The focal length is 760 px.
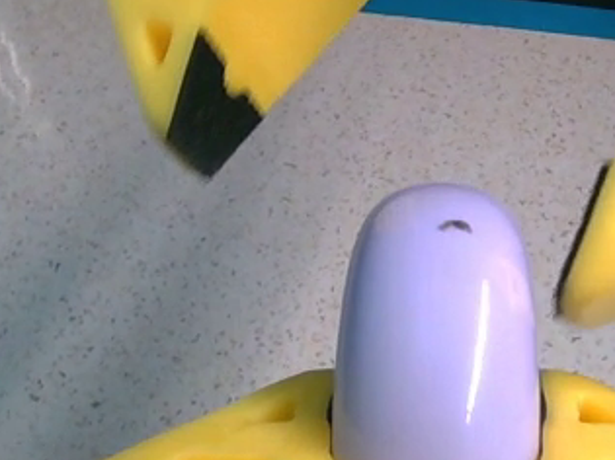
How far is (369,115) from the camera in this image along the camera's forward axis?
1.779 feet

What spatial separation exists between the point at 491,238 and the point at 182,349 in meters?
0.36

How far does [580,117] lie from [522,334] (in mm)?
491

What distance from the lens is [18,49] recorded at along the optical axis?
63.8cm

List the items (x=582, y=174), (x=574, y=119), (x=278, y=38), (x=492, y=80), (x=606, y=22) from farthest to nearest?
(x=606, y=22) > (x=492, y=80) > (x=574, y=119) > (x=582, y=174) > (x=278, y=38)

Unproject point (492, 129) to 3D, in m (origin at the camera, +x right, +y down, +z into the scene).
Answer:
(0.130, -0.070, 0.520)

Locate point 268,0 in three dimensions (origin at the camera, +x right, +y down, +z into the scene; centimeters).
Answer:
(-0.6, -3.4, 11.2)

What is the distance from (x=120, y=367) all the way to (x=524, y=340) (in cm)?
37.0

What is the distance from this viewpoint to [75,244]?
0.48 meters

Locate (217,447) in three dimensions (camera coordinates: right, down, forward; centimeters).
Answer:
(-0.8, 2.0, 7.4)

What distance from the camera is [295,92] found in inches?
22.36

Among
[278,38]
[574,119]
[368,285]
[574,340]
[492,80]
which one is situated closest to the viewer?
[368,285]

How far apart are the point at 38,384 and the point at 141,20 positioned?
34.7cm

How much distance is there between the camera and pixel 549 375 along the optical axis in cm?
8.2

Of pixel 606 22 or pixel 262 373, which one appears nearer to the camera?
pixel 262 373

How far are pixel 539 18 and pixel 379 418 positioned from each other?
630 mm

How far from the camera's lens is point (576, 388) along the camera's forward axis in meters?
0.08

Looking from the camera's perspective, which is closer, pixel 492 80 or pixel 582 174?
pixel 582 174

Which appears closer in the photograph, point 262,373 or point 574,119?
point 262,373

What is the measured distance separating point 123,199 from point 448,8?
0.33m

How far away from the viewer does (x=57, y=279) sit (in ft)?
1.52

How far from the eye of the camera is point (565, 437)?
0.07 metres

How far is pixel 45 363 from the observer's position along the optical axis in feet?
1.39
